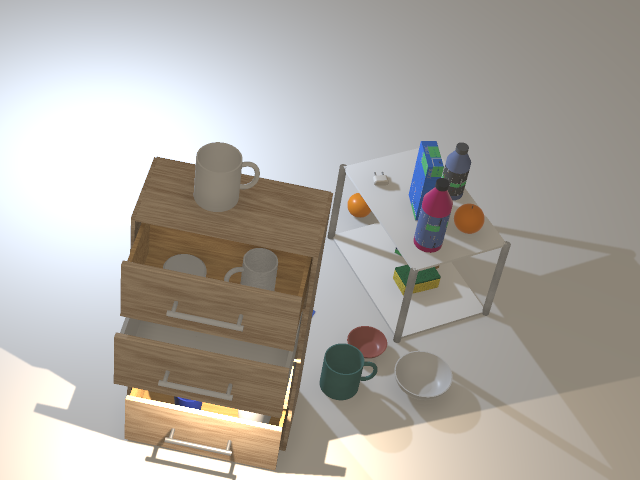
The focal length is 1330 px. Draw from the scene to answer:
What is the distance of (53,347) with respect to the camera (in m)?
3.069

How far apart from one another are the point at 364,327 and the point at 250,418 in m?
0.429

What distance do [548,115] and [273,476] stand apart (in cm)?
151.4

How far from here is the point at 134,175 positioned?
3493mm

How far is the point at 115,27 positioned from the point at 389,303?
127.0 cm

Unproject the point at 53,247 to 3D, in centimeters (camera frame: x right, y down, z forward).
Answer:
(-65.7, 1.8, 328.4)

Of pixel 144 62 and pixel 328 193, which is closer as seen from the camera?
pixel 328 193

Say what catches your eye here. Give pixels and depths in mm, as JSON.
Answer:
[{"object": "bowl", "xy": [423, 375], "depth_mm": 3134}]

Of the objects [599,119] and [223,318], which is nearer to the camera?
[223,318]

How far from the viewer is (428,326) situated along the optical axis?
3238 mm

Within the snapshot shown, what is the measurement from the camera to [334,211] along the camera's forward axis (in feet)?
10.964

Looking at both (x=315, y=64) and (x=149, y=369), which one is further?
(x=315, y=64)

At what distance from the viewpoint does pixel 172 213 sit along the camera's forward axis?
8.278 feet

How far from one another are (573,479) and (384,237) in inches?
31.92

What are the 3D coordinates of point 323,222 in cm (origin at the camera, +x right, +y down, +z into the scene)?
(0.7, -3.4, 255.3)

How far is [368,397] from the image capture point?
10.089ft

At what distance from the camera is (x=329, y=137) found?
3687 millimetres

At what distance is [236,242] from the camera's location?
2.597 meters
